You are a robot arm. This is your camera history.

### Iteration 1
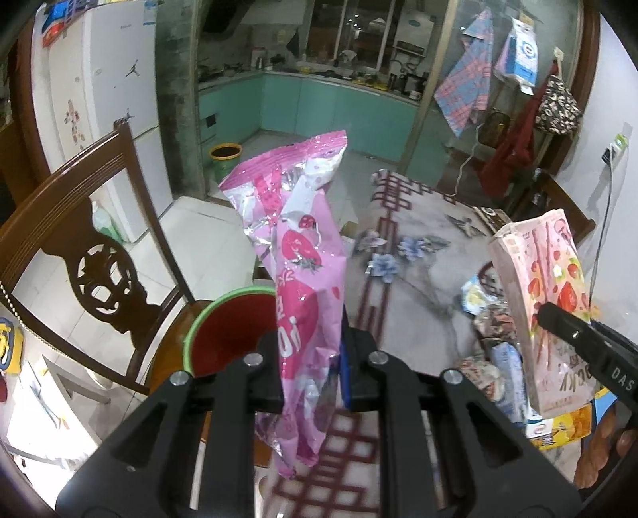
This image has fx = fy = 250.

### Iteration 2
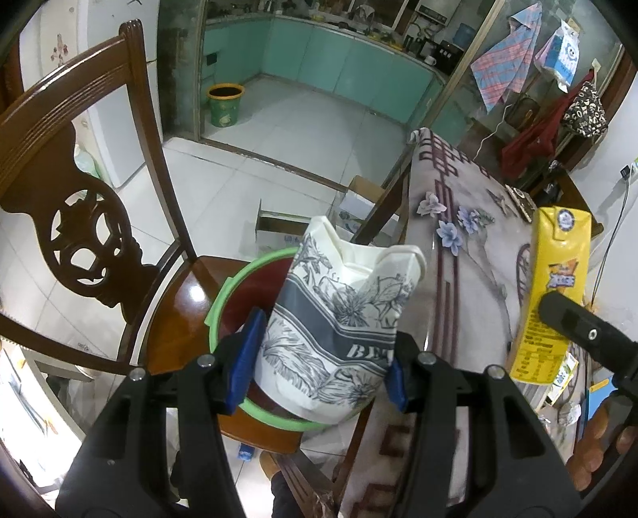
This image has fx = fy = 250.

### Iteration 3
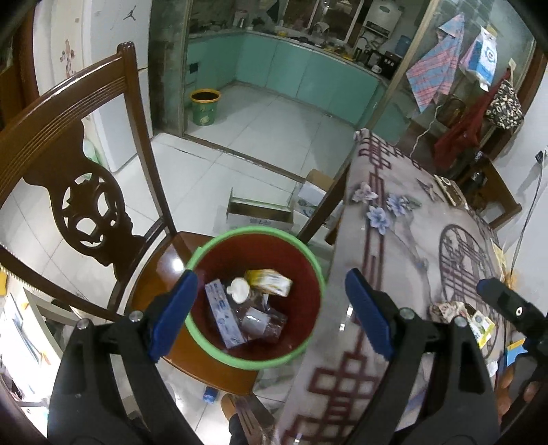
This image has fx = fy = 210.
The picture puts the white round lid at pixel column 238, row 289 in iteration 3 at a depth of 0.38 m.
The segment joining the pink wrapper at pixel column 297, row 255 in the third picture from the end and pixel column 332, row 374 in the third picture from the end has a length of 0.05 m.
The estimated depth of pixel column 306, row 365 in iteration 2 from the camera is 0.08 m.
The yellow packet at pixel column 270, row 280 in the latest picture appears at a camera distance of 0.38 m.
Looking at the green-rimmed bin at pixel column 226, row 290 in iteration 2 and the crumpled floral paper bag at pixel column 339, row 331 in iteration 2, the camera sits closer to the crumpled floral paper bag.
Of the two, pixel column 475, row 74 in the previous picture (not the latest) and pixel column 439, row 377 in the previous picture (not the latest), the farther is pixel column 475, row 74 in the previous picture (not the latest).
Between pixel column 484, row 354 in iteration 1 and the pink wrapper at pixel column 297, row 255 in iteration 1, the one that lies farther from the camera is pixel column 484, row 354 in iteration 1.
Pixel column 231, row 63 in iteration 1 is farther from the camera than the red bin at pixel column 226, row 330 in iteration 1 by 1.49 m.
